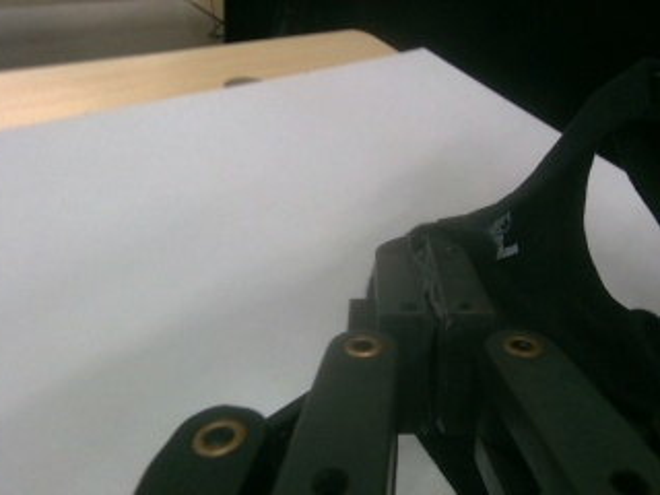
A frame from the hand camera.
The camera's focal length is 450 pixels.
camera depth of the surface at [287, 34] (cm): 140.8
extra camera distance the surface at [163, 246] compared to the surface at [359, 359] (cm): 18.0
camera range to the surface at [450, 21] (cm): 109.2
d(the surface at [287, 34], the surface at [104, 302]) (cm): 137.8
